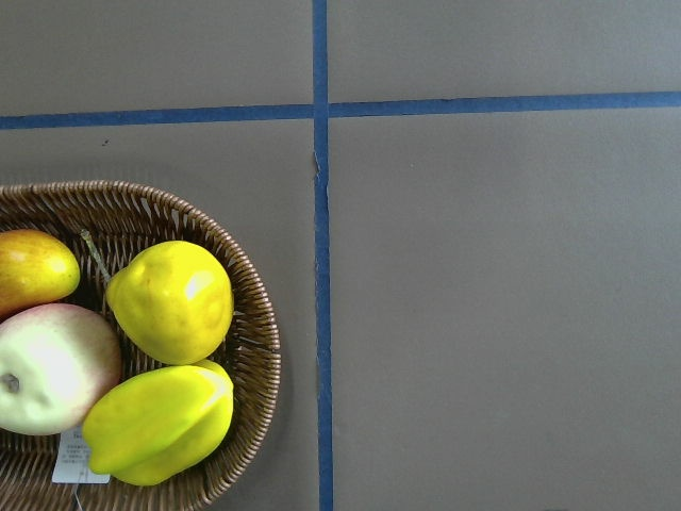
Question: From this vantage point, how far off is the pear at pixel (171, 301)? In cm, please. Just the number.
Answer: 27.6

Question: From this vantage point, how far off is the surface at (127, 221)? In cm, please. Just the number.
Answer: 33.8

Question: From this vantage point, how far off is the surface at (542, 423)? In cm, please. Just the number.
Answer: 34.6

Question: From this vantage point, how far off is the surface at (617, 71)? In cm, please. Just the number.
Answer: 33.1

